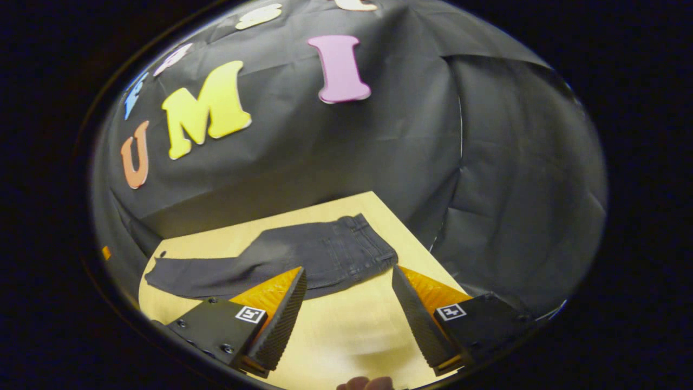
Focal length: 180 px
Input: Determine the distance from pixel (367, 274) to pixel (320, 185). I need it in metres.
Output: about 0.368 m
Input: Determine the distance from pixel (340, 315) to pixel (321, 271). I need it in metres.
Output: about 0.105 m
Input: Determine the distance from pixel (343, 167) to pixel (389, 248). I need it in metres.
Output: about 0.331 m
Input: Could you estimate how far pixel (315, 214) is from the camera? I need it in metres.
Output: about 0.534 m
